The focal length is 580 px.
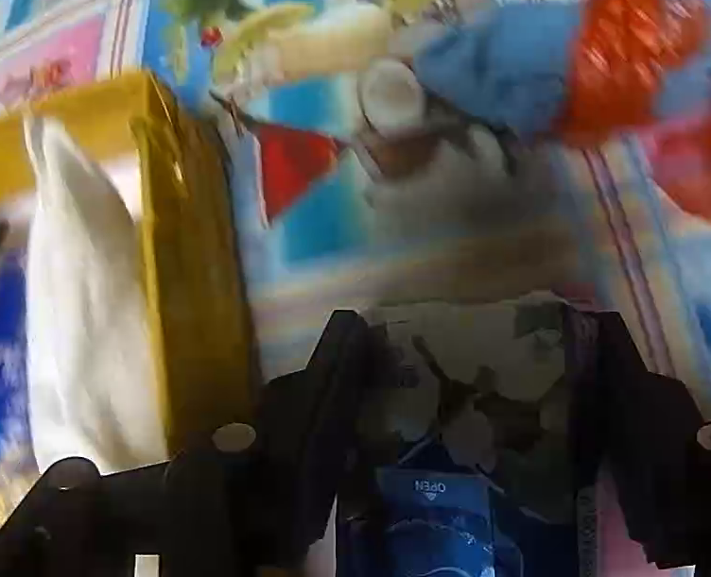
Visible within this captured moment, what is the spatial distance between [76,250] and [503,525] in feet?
0.30

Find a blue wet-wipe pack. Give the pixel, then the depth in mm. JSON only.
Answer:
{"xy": [448, 559], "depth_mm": 88}

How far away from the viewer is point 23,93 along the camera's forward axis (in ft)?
0.69

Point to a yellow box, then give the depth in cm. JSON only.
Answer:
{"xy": [193, 210], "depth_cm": 14.1}

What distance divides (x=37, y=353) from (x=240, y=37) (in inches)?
4.94

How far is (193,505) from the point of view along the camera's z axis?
7.3 cm

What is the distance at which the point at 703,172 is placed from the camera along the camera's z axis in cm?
12.4

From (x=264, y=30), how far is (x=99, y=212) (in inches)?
4.03

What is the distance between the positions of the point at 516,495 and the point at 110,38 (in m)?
0.21

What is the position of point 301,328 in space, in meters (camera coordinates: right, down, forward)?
(-0.014, 0.011, 0.154)

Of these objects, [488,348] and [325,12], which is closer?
[488,348]

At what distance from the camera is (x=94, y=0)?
8.40 inches

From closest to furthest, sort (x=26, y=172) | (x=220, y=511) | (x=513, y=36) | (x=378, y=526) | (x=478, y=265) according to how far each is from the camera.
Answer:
(x=220, y=511) < (x=378, y=526) < (x=513, y=36) < (x=478, y=265) < (x=26, y=172)

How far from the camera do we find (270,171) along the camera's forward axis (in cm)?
16.7

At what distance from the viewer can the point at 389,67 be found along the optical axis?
0.540ft

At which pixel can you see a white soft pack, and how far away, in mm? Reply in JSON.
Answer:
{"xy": [84, 313], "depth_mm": 109}

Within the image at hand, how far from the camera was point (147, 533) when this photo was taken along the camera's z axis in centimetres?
7.9

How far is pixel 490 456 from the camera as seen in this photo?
0.09 metres

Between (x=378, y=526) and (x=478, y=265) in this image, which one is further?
(x=478, y=265)

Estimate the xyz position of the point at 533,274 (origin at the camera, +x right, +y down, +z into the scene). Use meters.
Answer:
(0.044, -0.003, 0.139)
